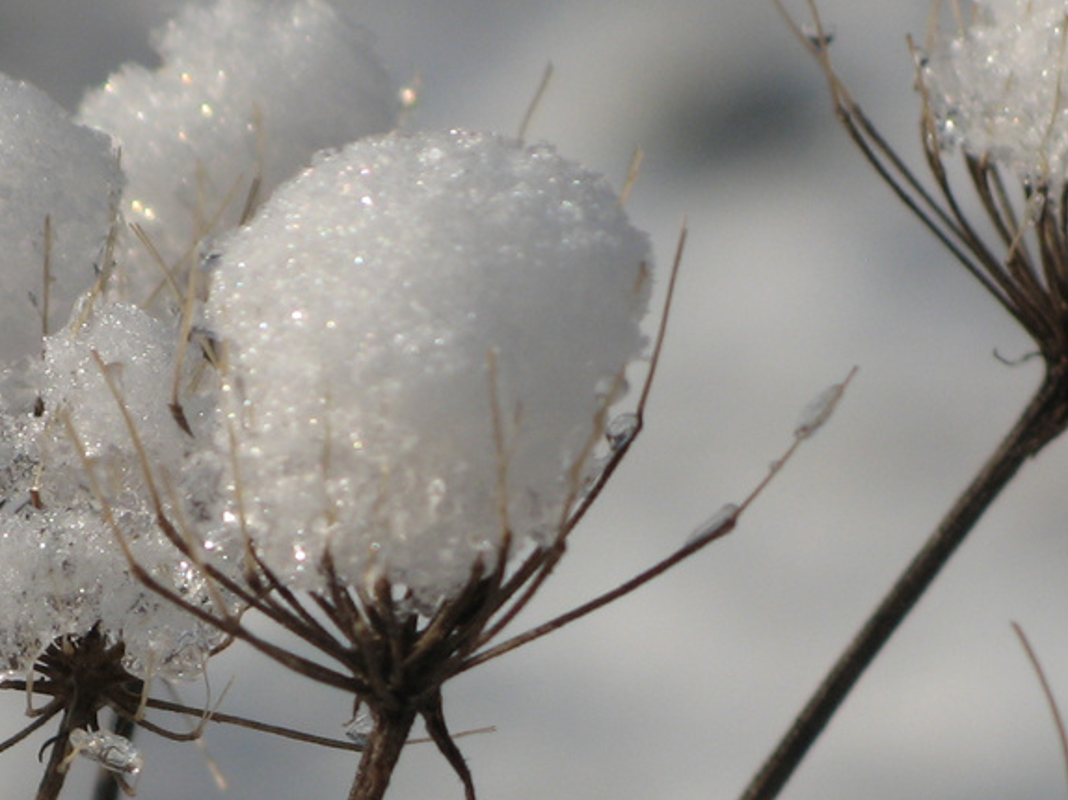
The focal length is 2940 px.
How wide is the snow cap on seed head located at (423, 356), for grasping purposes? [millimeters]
19 millimetres.
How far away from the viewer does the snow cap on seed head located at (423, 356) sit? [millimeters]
110 millimetres.
